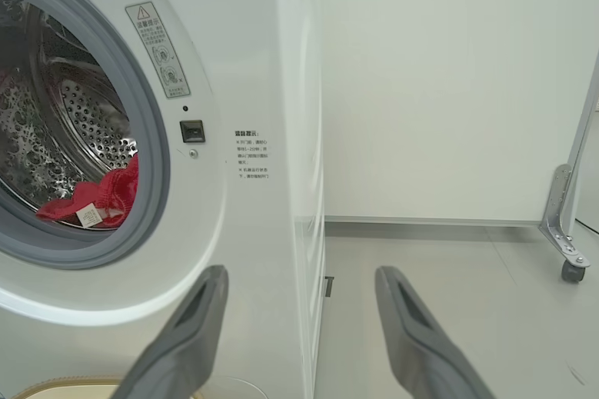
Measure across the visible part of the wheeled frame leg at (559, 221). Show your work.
Actual size ≈ 23.9 cm
Opposite edges: (553, 180), (570, 282)
Size in the image = √((570 − 553)² + (282 − 180)²) = 103 px
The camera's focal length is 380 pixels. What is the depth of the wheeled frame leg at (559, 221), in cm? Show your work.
Distance from the camera = focal length × actual size ÷ size in the image = 380 × 23.9 ÷ 103 = 88.2 cm
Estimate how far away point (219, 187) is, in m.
0.364
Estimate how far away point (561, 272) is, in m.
0.857
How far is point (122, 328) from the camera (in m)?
0.466
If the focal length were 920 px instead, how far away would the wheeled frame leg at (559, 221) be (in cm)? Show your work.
Distance from the camera = focal length × actual size ÷ size in the image = 920 × 23.9 ÷ 103 = 213.5 cm
